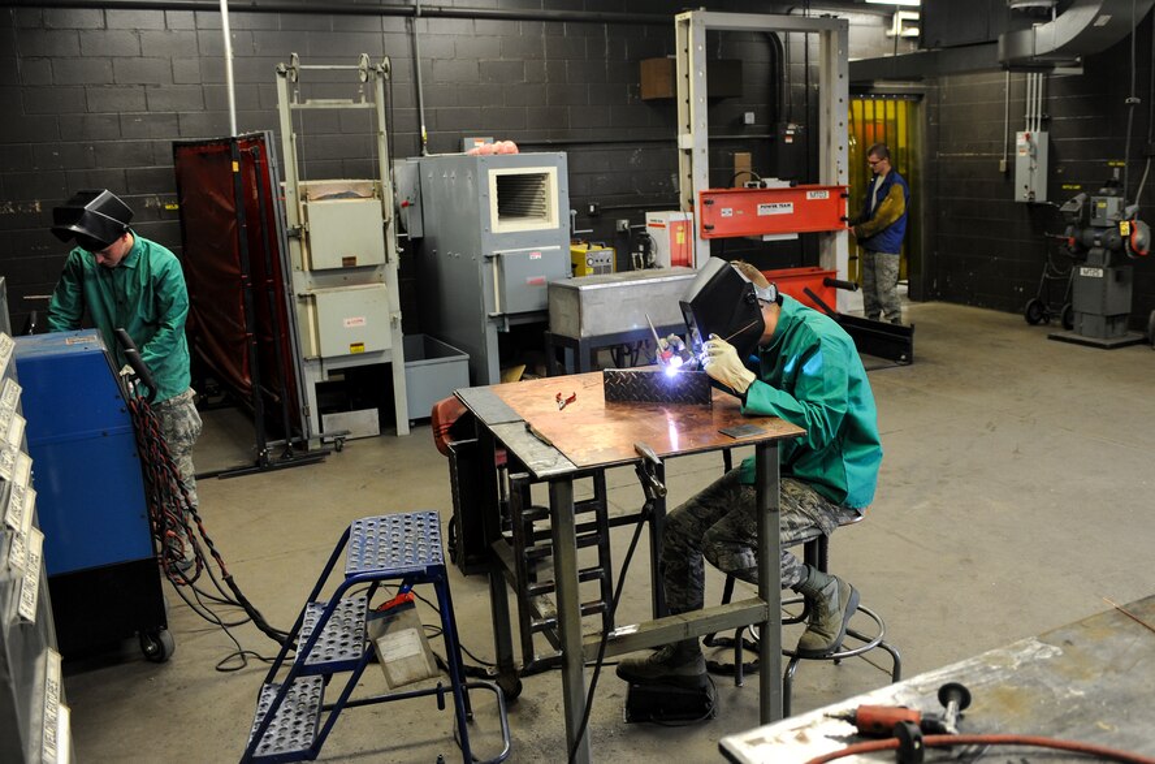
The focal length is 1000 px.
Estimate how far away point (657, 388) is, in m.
3.05
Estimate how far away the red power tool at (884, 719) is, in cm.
153.8
